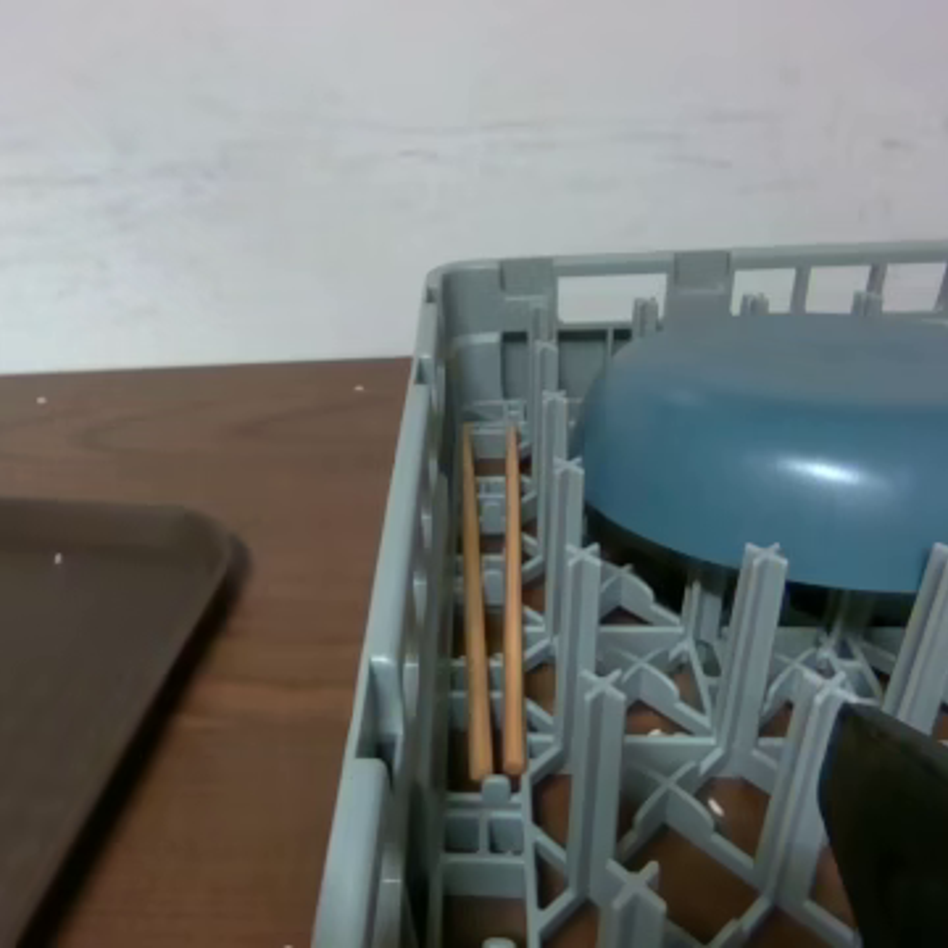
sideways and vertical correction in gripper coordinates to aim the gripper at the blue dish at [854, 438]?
right 14.5 cm and down 3.1 cm
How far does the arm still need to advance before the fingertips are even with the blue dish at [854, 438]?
17.6 cm
